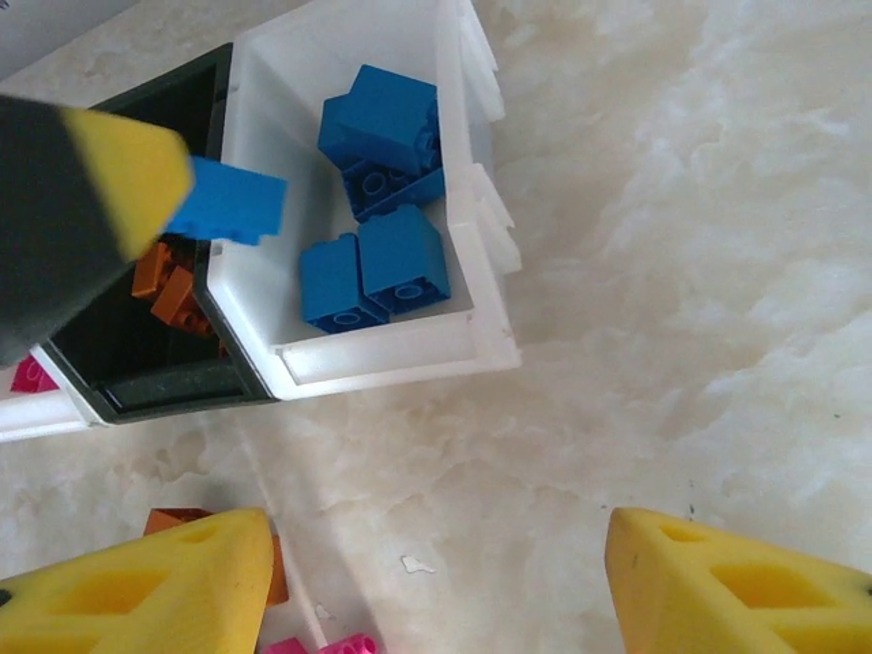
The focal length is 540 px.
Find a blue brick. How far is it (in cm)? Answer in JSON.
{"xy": [401, 245], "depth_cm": 24.9}
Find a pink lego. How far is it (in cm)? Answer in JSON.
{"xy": [32, 380], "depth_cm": 35.3}
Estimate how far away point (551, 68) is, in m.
0.285
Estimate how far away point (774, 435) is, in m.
0.198
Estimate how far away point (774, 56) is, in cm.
23.8
